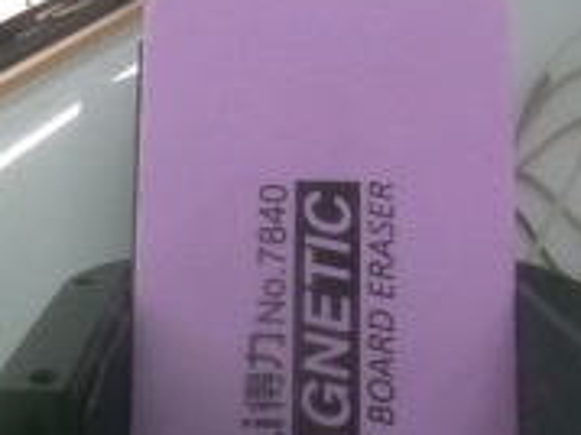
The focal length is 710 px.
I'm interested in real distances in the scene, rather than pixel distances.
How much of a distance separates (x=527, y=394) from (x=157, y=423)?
0.140 feet

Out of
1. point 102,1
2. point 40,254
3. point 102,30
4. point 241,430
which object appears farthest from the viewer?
point 102,1

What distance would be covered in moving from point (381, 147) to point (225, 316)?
0.090 ft

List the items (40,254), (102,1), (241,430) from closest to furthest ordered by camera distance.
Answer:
(241,430) < (40,254) < (102,1)

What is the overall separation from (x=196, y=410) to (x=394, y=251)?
0.029 m

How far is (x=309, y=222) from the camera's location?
0.273ft

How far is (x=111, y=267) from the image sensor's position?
0.308 feet

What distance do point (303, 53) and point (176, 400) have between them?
0.044 metres

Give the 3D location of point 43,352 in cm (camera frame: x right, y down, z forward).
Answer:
(-2.5, 1.4, 7.0)

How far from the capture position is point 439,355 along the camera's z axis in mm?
82

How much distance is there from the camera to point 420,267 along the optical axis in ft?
0.273

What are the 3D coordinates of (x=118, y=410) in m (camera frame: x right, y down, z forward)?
(-0.019, 0.021, 0.074)

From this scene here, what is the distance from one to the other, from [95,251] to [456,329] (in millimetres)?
59

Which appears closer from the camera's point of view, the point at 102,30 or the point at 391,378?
the point at 391,378

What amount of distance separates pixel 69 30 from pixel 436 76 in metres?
1.652

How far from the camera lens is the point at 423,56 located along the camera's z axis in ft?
0.289

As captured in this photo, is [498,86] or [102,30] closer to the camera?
[498,86]

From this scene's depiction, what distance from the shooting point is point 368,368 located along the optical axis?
8.1 centimetres

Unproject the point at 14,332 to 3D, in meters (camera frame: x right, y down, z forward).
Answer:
(-0.043, 0.018, 0.105)

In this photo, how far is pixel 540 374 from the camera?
0.260ft

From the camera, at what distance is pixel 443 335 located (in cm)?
8.2

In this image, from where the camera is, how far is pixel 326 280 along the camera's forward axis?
0.082m
